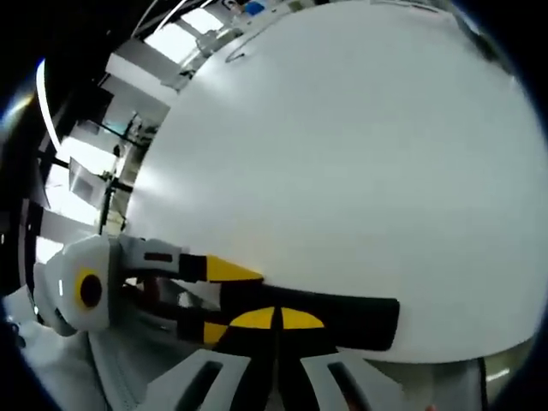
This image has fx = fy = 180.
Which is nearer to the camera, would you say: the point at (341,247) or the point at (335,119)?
The point at (341,247)
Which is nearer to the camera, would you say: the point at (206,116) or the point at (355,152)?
The point at (355,152)
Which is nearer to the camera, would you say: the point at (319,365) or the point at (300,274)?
The point at (319,365)
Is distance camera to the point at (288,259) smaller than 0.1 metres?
Nope
